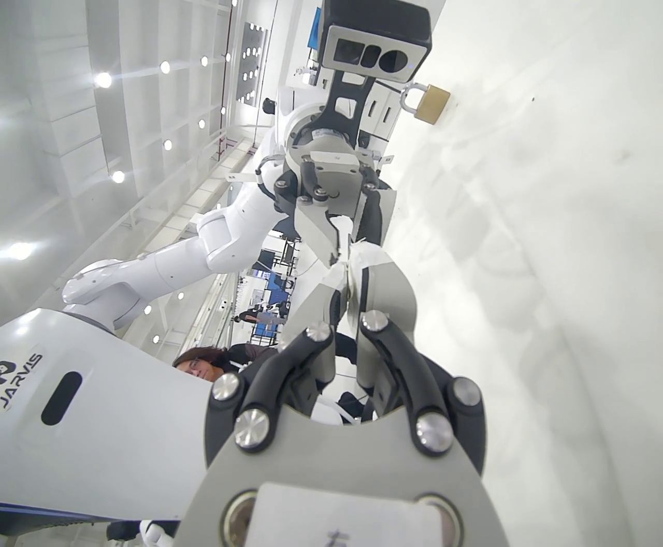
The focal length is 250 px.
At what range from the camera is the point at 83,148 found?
9.951ft

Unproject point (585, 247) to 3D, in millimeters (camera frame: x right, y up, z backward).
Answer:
(159, 9, -143)

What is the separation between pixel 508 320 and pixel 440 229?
0.140 metres

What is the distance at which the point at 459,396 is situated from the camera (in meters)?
0.065

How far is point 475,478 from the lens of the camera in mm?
48

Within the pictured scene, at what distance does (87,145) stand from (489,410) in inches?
186.96

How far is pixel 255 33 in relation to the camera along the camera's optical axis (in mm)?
5038

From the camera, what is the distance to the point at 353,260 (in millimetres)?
113

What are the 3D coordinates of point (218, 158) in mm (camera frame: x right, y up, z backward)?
(-2758, 2577, -6108)

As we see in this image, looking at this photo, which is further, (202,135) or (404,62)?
(202,135)

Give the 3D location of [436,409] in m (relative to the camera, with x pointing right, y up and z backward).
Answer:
(0.027, -0.038, -0.061)

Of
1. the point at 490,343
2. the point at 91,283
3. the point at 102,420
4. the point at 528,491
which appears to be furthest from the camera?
the point at 91,283

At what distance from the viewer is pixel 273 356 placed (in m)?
0.079

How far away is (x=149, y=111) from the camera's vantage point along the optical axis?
151.09 inches

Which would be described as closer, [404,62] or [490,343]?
[404,62]

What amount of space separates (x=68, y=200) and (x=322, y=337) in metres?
4.667

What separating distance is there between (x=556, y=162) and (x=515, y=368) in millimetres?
154

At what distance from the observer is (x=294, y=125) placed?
230mm

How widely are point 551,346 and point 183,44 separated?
6.002 m

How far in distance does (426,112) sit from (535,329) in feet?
1.063

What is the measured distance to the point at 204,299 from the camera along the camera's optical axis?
5.366 metres

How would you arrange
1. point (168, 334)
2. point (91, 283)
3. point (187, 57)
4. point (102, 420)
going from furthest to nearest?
point (168, 334), point (187, 57), point (91, 283), point (102, 420)
